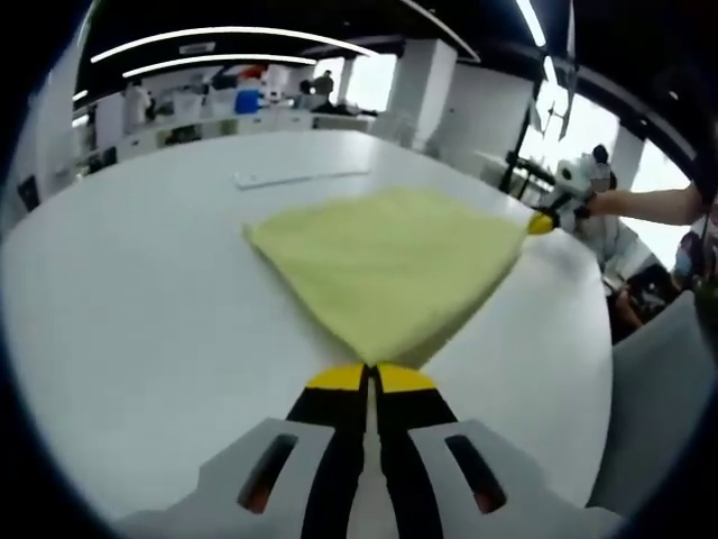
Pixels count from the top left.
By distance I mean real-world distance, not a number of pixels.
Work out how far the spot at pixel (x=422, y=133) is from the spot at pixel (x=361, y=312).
14.7 ft

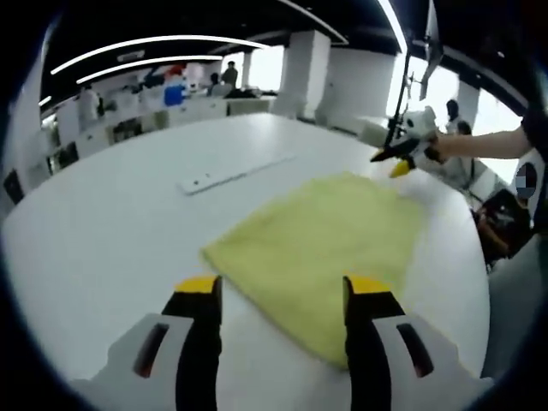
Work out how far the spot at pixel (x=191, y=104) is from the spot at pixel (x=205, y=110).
0.7 ft

